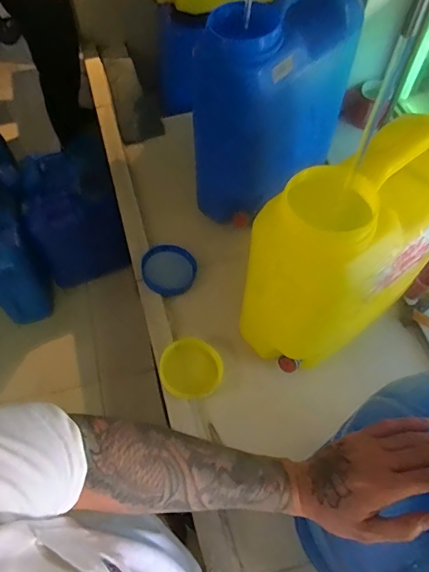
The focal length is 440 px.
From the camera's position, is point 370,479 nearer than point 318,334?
Yes

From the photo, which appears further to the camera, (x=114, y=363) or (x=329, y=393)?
(x=114, y=363)

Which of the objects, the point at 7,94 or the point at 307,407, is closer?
the point at 307,407

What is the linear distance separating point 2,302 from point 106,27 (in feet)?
3.126

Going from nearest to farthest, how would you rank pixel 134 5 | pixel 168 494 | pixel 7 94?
pixel 168 494, pixel 134 5, pixel 7 94

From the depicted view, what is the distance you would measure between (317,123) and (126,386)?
3.613ft

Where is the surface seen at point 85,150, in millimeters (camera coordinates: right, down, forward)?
(-406, -418, 1401)

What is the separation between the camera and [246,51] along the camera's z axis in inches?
29.31

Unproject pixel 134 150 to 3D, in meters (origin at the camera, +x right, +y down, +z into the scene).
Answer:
(-0.214, -0.352, 1.189)

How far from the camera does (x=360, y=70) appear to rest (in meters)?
1.204

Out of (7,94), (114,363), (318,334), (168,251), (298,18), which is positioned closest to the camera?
(318,334)

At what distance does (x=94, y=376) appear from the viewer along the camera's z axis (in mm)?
1629

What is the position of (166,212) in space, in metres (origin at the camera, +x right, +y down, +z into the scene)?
(-0.127, -0.187, 1.174)

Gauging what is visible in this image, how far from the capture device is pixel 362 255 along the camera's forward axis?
0.571 m

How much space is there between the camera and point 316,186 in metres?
0.570

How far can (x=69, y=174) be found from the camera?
1.410 m

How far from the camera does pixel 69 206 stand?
142.5cm

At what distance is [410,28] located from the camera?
3.645 ft

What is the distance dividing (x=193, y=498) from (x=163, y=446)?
5.5 cm

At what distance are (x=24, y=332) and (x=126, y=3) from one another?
1.135 metres

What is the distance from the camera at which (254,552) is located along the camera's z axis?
0.708 m

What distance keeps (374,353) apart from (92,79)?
1097mm

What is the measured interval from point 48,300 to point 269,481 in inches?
55.36
